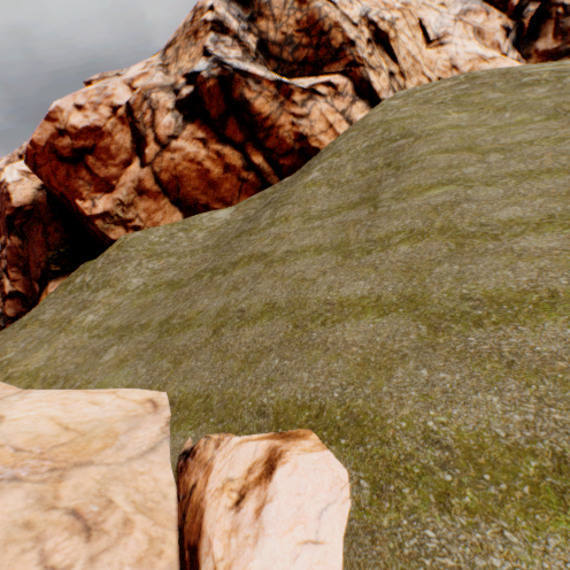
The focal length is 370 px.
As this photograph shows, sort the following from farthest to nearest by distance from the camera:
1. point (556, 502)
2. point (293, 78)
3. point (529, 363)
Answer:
point (293, 78) > point (529, 363) > point (556, 502)

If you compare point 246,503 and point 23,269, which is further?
point 23,269

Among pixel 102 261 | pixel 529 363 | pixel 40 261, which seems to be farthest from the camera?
pixel 40 261

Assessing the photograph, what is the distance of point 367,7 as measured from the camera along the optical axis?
86.5ft

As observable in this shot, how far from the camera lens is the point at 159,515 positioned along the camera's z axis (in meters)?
5.56

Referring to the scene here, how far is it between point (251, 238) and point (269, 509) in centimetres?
1265

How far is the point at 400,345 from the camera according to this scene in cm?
645

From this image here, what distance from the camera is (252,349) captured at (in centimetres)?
855

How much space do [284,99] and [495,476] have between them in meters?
24.6

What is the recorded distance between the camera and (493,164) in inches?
468

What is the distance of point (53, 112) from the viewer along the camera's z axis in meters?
26.1

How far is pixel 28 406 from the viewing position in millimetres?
7754

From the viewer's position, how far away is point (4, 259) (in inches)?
1349

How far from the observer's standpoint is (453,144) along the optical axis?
14.6 m

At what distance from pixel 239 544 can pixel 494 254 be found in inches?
274

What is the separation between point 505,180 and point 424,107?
1270cm

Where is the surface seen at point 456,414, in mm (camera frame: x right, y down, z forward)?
(2255, 1700, 4902)

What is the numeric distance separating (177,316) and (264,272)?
11.9 feet

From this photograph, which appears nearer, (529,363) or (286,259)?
(529,363)

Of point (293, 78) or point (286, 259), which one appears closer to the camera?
point (286, 259)

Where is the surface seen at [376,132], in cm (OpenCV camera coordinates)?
(492, -824, 1990)

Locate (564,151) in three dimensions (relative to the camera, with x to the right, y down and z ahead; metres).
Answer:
(8.38, -4.02, 11.16)

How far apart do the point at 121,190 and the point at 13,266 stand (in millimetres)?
15978
